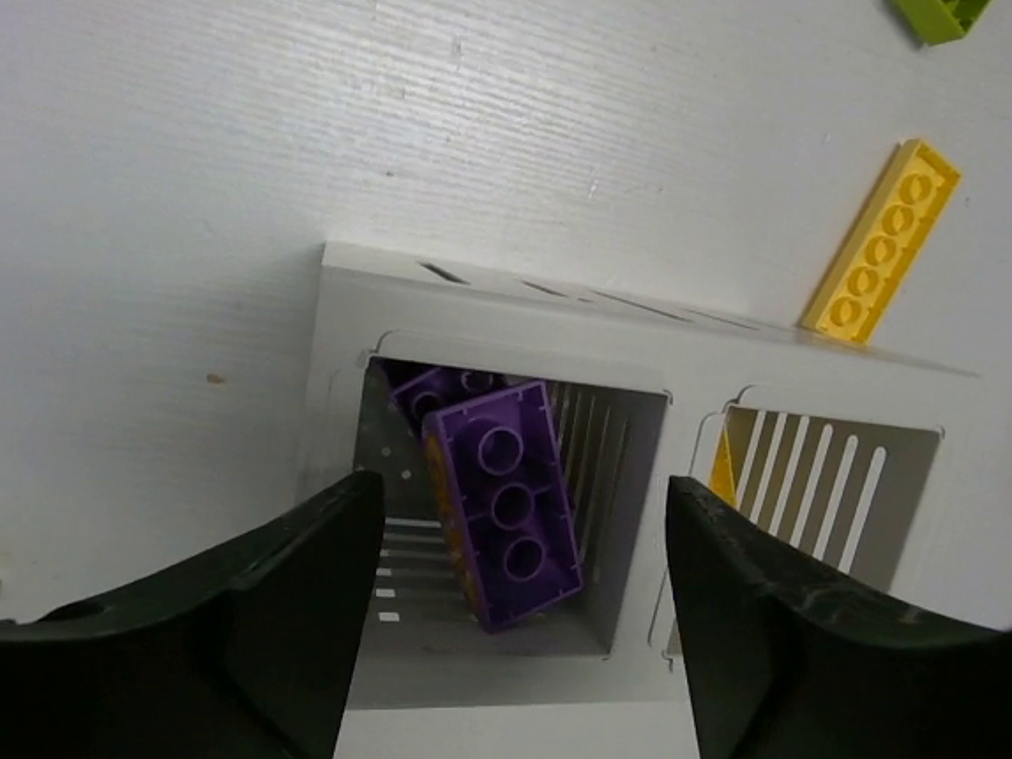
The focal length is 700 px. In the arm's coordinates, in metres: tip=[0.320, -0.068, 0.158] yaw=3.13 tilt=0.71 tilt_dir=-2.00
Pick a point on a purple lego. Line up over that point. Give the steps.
Purple lego: at (491, 445)
Where the gripper would land: (486, 445)
Offset right in the image ≈ 0.002 m
Offset up in the image ≈ -0.001 m
Image right, in the arm's axes = (cos(yaw), sin(yaw)) = (cos(3.13), sin(3.13)) = (-1.000, 0.012)
Image up, in the arm's axes = (-sin(yaw), cos(yaw)) = (-0.012, -1.000)
Move = offset right × image right + offset up × image up = 0.002 × (-1.000, 0.012) + (-0.001) × (-0.012, -1.000) = (-0.002, 0.001) m
New position = tip + move = (0.320, -0.068) + (-0.002, 0.001) = (0.318, -0.067) m
Length of the move = √((-0.002)² + 0.001²) = 0.002 m
Lined up already (within 0.02 m)? 0.002 < 0.02, so yes
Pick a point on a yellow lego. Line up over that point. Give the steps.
Yellow lego: at (915, 189)
Where the gripper would land: (486, 445)
Offset right in the image ≈ 0.232 m
Offset up in the image ≈ 0.073 m
Image right, in the arm's axes = (cos(yaw), sin(yaw)) = (cos(3.13), sin(3.13)) = (-1.000, 0.012)
Image up, in the arm's axes = (-sin(yaw), cos(yaw)) = (-0.012, -1.000)
Move = offset right × image right + offset up × image up = 0.232 × (-1.000, 0.012) + 0.073 × (-0.012, -1.000) = (-0.233, -0.070) m
New position = tip + move = (0.320, -0.068) + (-0.233, -0.070) = (0.087, -0.138) m
Length of the move = √((-0.233)² + (-0.070)²) = 0.243 m
Lined up already (within 0.02 m)? 0.243 ≥ 0.02, so no
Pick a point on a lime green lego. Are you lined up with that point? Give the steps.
Lime green lego: at (942, 9)
Where the gripper would land: (486, 445)
Offset right in the image ≈ 0.217 m
Offset up in the image ≈ 0.144 m
Image right, in the arm's axes = (cos(yaw), sin(yaw)) = (cos(3.13), sin(3.13)) = (-1.000, 0.012)
Image up, in the arm's axes = (-sin(yaw), cos(yaw)) = (-0.012, -1.000)
Move = offset right × image right + offset up × image up = 0.217 × (-1.000, 0.012) + 0.144 × (-0.012, -1.000) = (-0.219, -0.141) m
New position = tip + move = (0.320, -0.068) + (-0.219, -0.141) = (0.101, -0.209) m
Length of the move = √((-0.219)² + (-0.141)²) = 0.260 m
Lined up (within 0.02 m)? 0.260 ≥ 0.02, so no
